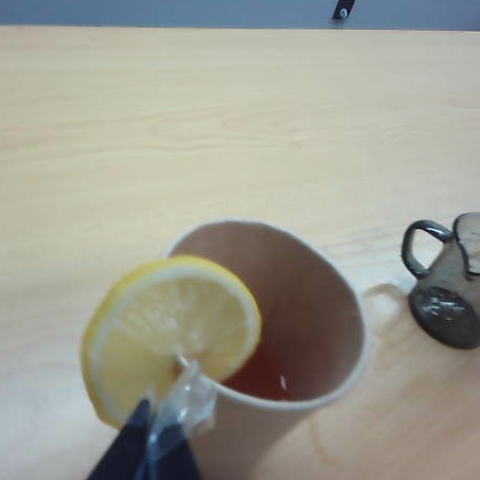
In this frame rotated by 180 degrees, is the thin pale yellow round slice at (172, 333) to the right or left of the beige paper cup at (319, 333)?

right

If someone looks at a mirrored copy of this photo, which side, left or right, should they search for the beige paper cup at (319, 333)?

left

